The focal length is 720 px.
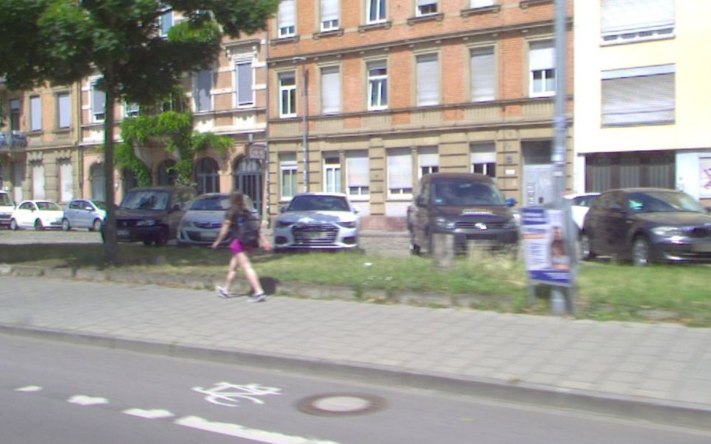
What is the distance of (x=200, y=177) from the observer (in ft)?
119

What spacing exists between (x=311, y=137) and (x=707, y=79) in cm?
1585

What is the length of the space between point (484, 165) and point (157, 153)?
697 inches

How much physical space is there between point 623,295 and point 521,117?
736 inches

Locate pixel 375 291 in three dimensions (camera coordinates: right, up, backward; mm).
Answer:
(293, -929, -10062)

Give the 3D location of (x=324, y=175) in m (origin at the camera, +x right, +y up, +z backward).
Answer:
(-1.31, 1.97, -31.61)

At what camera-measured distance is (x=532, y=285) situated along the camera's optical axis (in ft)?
28.5

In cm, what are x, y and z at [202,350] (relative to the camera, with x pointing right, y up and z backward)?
(-165, -133, -791)

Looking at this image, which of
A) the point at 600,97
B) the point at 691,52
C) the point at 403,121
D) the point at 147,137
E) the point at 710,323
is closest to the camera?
the point at 710,323

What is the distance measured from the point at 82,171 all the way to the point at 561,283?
36458 mm

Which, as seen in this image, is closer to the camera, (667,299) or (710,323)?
(710,323)

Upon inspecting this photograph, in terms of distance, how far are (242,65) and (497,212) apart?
2265 cm

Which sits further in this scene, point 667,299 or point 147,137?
point 147,137

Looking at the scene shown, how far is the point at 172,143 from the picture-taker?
1384 inches

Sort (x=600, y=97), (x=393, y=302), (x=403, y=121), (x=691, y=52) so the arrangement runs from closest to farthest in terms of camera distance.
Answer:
(x=393, y=302)
(x=691, y=52)
(x=600, y=97)
(x=403, y=121)

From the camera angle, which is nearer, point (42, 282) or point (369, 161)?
point (42, 282)

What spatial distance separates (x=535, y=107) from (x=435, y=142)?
4223 mm

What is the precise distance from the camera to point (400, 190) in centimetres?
2974

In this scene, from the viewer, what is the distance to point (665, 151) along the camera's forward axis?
23742 mm

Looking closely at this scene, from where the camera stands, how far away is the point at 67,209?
136 ft

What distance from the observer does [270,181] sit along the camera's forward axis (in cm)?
3297

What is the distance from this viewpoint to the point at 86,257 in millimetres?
16409

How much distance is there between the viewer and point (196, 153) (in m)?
35.5
